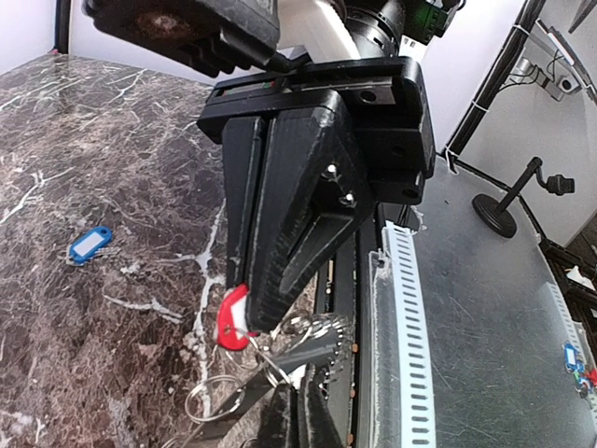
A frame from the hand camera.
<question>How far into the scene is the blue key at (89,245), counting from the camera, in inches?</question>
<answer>10.0</answer>
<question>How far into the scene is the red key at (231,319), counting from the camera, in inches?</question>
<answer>4.2</answer>
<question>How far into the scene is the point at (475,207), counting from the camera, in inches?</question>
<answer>21.4</answer>
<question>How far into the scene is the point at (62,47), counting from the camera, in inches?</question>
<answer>23.2</answer>
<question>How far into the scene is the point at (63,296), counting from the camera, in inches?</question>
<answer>8.5</answer>
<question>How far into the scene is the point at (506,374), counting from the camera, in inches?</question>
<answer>11.3</answer>
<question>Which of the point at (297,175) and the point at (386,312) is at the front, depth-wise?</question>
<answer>point at (297,175)</answer>
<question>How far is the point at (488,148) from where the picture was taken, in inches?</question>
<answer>30.4</answer>
